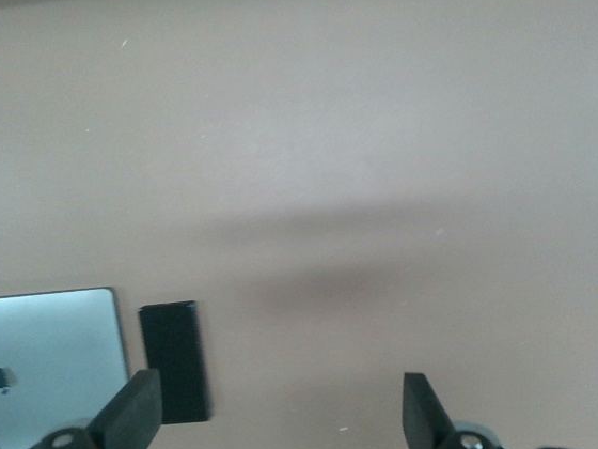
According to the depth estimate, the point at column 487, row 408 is 20.5 inches from the camera.
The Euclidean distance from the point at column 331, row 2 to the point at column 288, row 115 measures 5.4 inches.
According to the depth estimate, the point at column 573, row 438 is 20.5 inches from the camera.
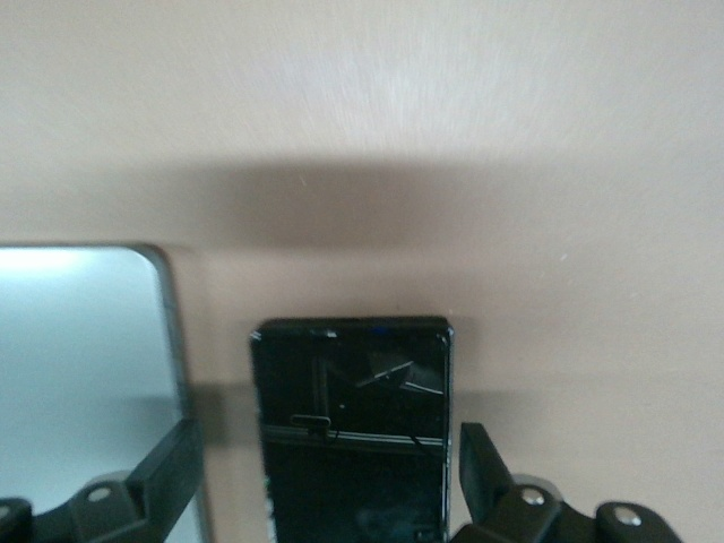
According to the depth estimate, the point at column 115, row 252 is 5.6 inches from the camera.
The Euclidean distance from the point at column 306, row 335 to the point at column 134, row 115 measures 3.6 inches.
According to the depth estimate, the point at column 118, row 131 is 5.6 inches from the camera.
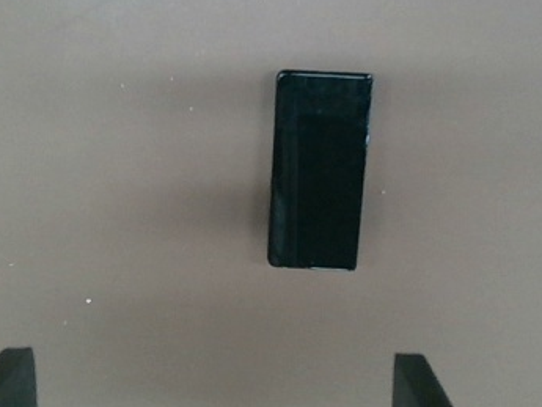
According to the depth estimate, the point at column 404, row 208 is 19.3 inches from the camera.
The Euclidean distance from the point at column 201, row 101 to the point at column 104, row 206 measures 4.6 inches.
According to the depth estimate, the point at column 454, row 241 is 19.8 inches from the camera.
